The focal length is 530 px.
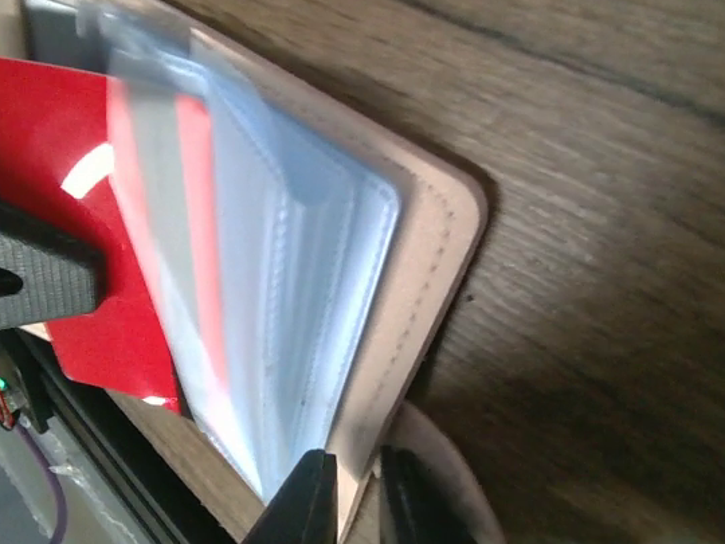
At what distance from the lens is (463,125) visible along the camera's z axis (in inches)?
2.50

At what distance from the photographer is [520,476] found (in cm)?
7.8

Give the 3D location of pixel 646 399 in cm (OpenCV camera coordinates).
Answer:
(3.3, 1.5, 6.0)

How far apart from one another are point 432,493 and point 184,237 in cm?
6.8

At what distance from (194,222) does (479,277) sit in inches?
2.32

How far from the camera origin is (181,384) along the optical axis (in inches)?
5.21

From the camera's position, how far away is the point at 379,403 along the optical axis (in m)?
0.089

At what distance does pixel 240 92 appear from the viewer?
8.4cm

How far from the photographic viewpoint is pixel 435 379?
0.082 metres

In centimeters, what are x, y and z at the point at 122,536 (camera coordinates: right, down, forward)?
(-14.3, 15.8, 30.2)

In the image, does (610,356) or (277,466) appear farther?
(277,466)

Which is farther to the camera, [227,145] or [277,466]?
[277,466]

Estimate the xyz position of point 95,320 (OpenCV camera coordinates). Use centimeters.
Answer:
(-6.5, 1.2, 12.6)

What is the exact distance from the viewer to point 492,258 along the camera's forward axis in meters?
0.067

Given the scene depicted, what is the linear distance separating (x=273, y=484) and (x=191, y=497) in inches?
4.87

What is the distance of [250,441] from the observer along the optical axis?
0.120 metres

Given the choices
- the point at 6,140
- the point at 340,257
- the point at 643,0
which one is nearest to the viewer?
the point at 643,0

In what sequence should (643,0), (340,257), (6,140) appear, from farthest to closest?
(6,140)
(340,257)
(643,0)

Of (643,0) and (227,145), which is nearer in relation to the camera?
(643,0)

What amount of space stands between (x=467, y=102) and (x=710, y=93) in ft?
0.079

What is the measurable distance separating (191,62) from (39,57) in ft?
0.181

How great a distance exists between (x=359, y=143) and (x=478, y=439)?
1.90 inches

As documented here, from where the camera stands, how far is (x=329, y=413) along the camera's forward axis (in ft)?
0.320
